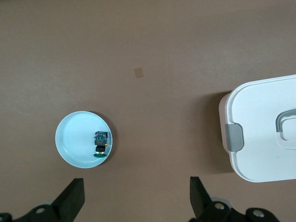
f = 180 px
Input: Camera-to-plate @ (74,143) range? Round it. Reply in plain English.
Output: It's about 59 centimeters away.
Input: what depth is the spot at (147,214) at
Round it. Reply in plain English.
Output: Roughly 59 centimeters from the viewpoint.
Input: So how far away from us is the spot at (177,35) in this picture? Round it. Reply in plain English.
Output: Approximately 54 centimeters.
Input: Tell me the distance between the camera and the spot at (89,80). Round it. Reply in plain English.
Output: The camera is 57 centimeters from the spot at (89,80).
Input: In this picture, how far from the camera is the spot at (228,36)? Round it. Reply in plain English.
Output: That's 53 centimeters.
Input: what depth is the spot at (11,109) at
Round it. Reply in plain English.
Output: About 59 centimeters.
Input: What depth would a depth sensor at the camera report for the spot at (98,103)? Round it. Reply in plain English.
Output: 57 centimeters from the camera.
Input: What's the z-distance of the spot at (264,36) from the camera? Round it. Reply in plain English.
Output: Roughly 52 centimeters.
